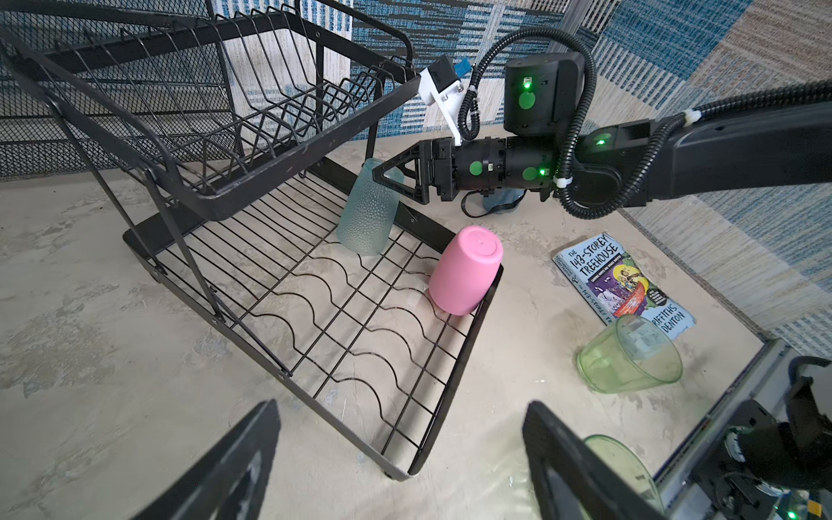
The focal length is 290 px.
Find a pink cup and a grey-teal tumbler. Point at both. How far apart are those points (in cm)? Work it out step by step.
Pink cup: at (463, 275), depth ≈ 36.1 cm
Grey-teal tumbler: at (362, 232), depth ≈ 43.1 cm
Offset across the image ≈ 14.6 cm
Depth offset = 43.1 − 36.1 = 7.0 cm
Distance = √(offset across the image² + depth offset²) = √(14.6² + 7.0²) = 16.2 cm
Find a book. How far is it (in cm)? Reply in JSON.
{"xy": [596, 264], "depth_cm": 52.5}
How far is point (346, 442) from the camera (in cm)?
31.5
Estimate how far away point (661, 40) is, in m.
0.598
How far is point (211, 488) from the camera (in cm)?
6.4
